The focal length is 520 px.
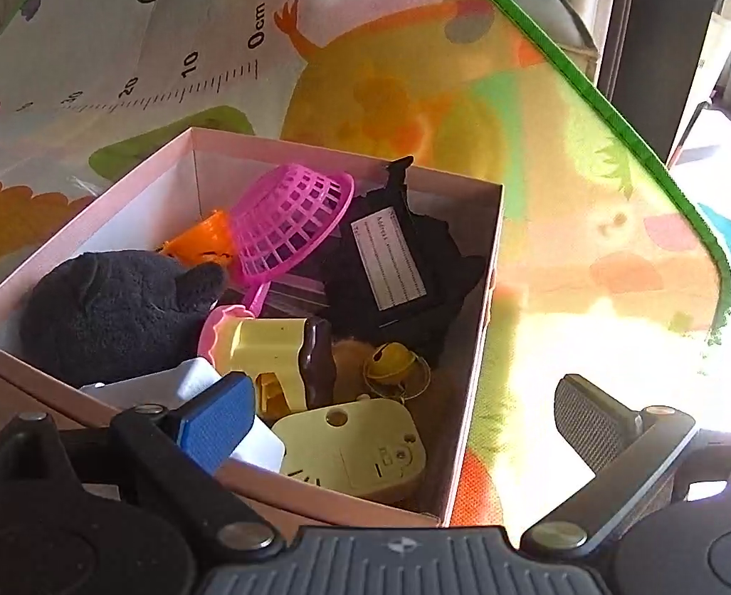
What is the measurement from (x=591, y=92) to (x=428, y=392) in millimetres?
233

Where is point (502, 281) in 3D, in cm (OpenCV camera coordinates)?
(8.0, -0.9, 30.5)

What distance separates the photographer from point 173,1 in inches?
21.25

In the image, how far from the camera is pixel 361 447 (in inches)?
7.13

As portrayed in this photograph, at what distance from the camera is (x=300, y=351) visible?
0.659 feet

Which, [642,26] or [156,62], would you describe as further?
[642,26]

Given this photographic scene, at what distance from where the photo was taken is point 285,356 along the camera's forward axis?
0.20 meters

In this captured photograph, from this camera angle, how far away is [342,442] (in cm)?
18.2

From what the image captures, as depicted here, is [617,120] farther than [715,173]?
No

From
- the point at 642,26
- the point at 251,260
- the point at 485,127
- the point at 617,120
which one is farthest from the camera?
the point at 642,26

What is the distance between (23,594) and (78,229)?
0.23m

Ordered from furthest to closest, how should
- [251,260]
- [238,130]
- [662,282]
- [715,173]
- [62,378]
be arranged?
[715,173], [238,130], [662,282], [251,260], [62,378]

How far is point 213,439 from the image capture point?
112mm

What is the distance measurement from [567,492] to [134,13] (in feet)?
2.32

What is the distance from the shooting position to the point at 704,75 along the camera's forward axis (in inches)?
40.23

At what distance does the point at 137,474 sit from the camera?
0.253 ft

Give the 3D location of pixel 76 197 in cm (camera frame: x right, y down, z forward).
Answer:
(-22.7, -7.3, 36.5)

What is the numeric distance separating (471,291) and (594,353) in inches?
3.17

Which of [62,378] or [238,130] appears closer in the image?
[62,378]

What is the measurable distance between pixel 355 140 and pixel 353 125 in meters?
0.01

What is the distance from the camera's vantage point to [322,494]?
0.445 feet

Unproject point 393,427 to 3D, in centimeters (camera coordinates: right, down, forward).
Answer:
(1.0, 4.7, 18.7)

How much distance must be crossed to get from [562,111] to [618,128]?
4.0 centimetres
